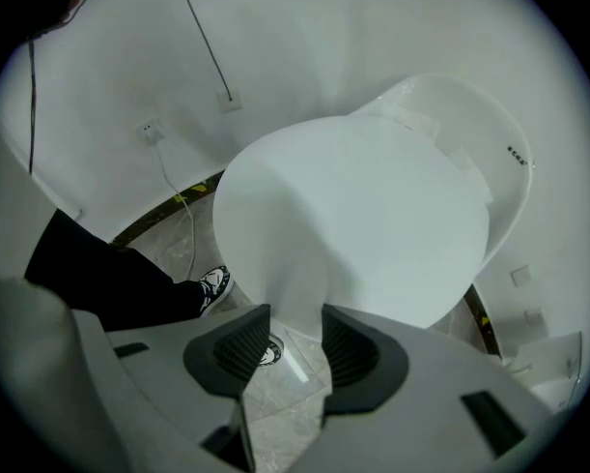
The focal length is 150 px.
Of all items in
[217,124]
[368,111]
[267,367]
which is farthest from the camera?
[217,124]

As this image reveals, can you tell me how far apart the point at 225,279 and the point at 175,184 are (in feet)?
1.70

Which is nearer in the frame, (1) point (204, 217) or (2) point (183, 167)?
(2) point (183, 167)

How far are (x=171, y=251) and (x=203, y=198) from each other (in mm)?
320

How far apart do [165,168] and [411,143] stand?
2.726 ft

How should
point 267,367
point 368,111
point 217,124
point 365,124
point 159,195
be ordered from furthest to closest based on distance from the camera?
point 159,195 → point 217,124 → point 267,367 → point 368,111 → point 365,124

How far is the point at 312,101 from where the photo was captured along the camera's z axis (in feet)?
1.97

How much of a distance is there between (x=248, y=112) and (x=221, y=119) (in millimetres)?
122

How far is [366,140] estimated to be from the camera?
0.631 feet

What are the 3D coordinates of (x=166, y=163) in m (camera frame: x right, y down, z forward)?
(-0.553, -0.310, 0.469)

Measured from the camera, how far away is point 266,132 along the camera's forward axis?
632mm

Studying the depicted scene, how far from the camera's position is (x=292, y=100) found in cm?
55.3

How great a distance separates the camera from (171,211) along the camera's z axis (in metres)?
0.64

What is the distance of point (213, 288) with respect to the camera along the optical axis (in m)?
0.46

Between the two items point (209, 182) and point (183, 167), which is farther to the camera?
point (209, 182)

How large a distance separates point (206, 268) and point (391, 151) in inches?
27.60

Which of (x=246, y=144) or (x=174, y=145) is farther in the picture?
(x=246, y=144)

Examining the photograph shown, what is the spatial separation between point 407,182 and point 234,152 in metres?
0.73

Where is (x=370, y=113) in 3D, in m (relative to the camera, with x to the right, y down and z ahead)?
(0.179, -0.290, 0.263)

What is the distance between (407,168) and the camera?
0.540ft

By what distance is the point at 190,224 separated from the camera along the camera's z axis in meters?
0.64

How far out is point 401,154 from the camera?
17.5 cm

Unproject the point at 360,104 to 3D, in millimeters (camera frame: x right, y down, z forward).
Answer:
(340, -676, 562)
